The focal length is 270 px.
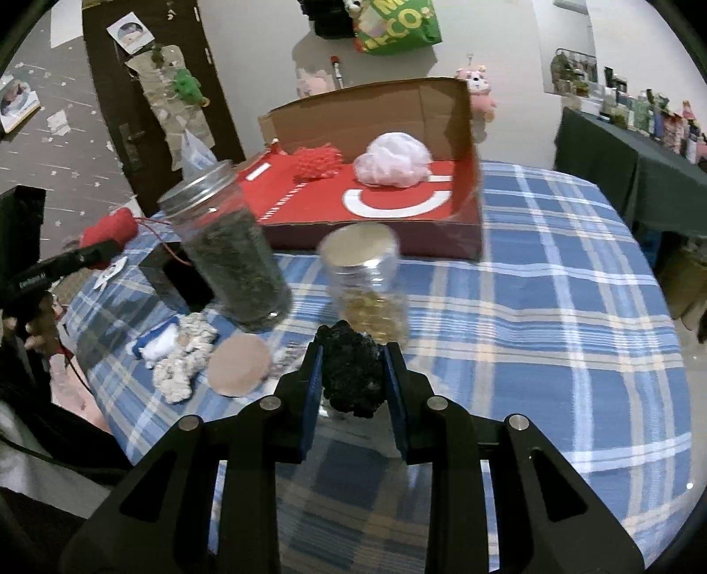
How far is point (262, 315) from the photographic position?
0.662ft

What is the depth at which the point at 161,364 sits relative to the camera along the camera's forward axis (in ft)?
0.55

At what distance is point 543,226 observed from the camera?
0.23 m

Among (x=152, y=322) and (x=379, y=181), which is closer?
(x=152, y=322)

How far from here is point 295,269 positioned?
26.1 cm

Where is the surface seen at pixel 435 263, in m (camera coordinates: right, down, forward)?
(0.071, -0.016, 0.223)

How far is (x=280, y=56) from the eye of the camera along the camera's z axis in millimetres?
1044

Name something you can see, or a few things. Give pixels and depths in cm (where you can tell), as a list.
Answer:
- dark small box (177, 274): 21.8 cm
- red floor (398, 208): 30.1 cm
- white puff (398, 159): 30.7 cm
- round tan coaster (239, 364): 18.1 cm
- black fuzzy ball (351, 375): 11.0 cm
- red mesh puff (318, 161)

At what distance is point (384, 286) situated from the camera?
0.434 feet

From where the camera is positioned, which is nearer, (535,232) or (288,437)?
(288,437)

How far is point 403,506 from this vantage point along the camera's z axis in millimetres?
98

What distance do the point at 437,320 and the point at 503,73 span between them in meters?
1.24

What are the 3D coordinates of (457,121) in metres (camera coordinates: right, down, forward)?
(0.161, -0.243, 0.339)

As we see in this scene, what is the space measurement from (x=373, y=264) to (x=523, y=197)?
0.887ft

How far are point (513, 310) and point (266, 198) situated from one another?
37.4cm

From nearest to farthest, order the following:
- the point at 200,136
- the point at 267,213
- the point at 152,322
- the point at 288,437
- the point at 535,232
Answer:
the point at 288,437 → the point at 535,232 → the point at 152,322 → the point at 267,213 → the point at 200,136

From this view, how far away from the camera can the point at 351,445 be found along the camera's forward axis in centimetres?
13.0

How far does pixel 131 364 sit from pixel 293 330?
0.638 feet
